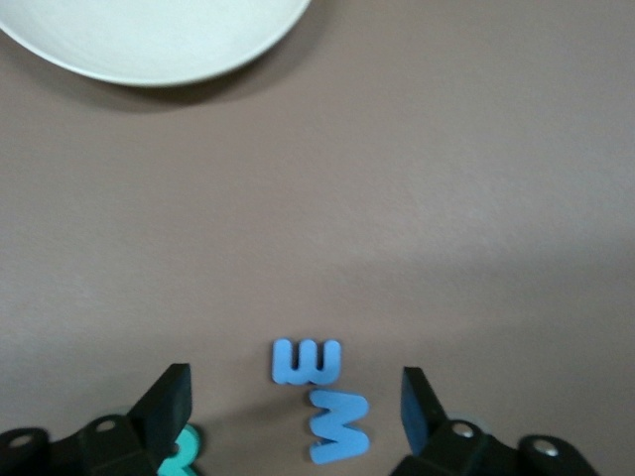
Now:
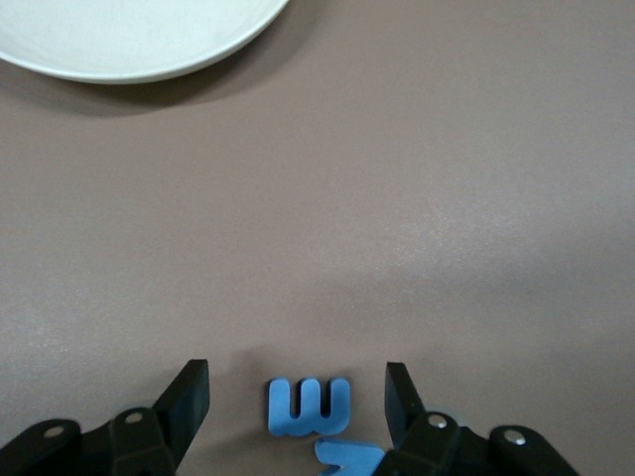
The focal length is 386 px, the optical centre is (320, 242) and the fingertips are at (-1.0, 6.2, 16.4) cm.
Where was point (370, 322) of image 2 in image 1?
[361, 295]
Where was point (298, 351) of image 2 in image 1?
[298, 317]
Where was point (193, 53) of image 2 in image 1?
[215, 61]
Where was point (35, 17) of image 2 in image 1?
[76, 22]
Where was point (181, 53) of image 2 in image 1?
[204, 60]
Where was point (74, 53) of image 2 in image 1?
[111, 55]
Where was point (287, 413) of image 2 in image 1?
[288, 366]
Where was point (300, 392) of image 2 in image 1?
[299, 350]
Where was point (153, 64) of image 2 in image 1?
[179, 71]
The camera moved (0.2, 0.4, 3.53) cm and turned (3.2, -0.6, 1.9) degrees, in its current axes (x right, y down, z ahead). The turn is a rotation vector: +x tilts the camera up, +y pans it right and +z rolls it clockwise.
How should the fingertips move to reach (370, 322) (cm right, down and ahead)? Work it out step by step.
Same point in image 1: (361, 295)
Lens distortion: small
With the camera's turn undone = (361, 295) rotated by (-3.2, 0.6, -1.9) degrees = (368, 316)
Parallax in y = 316 - 322 = -6 px, too small to triangulate
Depth by eye ≈ 18.9 cm
Right of the camera = (x - centre x) × depth / focal length = (370 - 320) × 18.9 / 386 = 2.4 cm
Down from the camera = (y - centre y) × depth / focal length = (322 - 242) × 18.9 / 386 = 3.9 cm
From the fingertips = (right, down, depth) - fingertips = (2.4, 3.9, 18.9) - (-1.0, 6.2, 16.4) = (3.4, -2.3, 2.5) cm
Is that point where the fingertips would close? no
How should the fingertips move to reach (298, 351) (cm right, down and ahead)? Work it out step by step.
Same point in image 1: (298, 317)
Lens distortion: small
With the camera's turn undone = (298, 317) rotated by (-3.2, 0.6, -1.9) degrees = (305, 340)
Parallax in y = 340 - 351 = -11 px
Pixels from centre = 340 - 242 = 98 px
Depth = (focal length × move down - pixels from centre × move ahead) / parallax = (386 × 0.4 - 98 × 3.53) / (-11) = (154.4 - 345.94) / (-11) = -191.54 / (-11) = 17.4 cm
Right of the camera = (x - centre x) × depth / focal length = (298 - 320) × 17.4 / 386 = -1.0 cm
Down from the camera = (y - centre y) × depth / focal length = (351 - 242) × 17.4 / 386 = 4.9 cm
From the fingertips = (right, down, depth) - fingertips = (-1.0, 4.9, 17.4) - (-1.0, 6.2, 16.4) = (0.0, -1.3, 1.0) cm
Is that point where the fingertips would close? maybe
